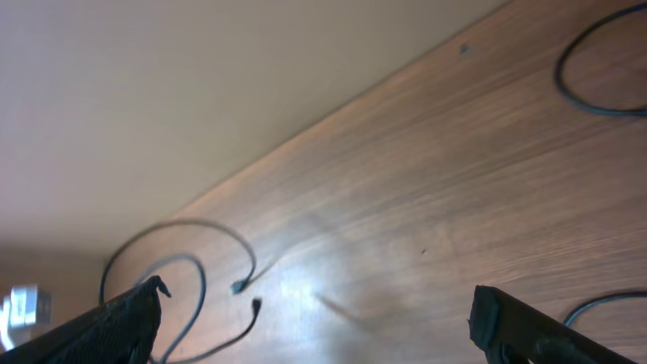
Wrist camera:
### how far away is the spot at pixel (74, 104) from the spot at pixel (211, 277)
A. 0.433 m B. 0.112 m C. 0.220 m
A

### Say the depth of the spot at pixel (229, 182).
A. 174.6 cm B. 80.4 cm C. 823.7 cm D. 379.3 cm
B

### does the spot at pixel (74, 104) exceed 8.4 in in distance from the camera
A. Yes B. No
A

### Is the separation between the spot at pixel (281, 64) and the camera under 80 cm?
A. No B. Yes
B

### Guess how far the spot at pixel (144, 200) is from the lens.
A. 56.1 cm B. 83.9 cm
B

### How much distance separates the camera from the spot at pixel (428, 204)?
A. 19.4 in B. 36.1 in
A

